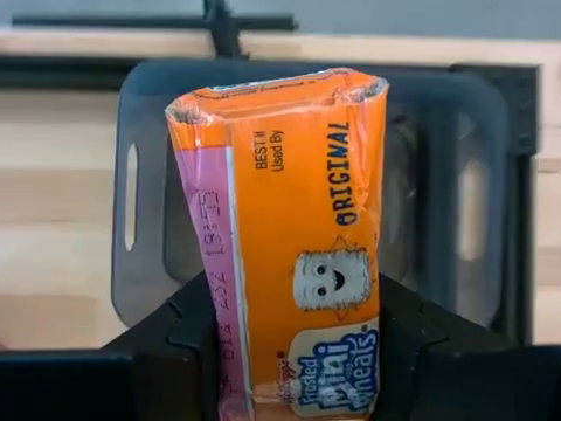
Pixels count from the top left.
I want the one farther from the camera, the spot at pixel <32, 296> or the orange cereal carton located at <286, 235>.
spot at pixel <32, 296>
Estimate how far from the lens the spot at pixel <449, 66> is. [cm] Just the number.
26.7
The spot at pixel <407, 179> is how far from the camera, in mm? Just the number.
283
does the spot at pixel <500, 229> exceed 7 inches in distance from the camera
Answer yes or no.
Yes
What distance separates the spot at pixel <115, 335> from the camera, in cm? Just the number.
26.3
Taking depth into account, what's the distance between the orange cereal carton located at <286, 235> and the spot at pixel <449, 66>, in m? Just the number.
0.253
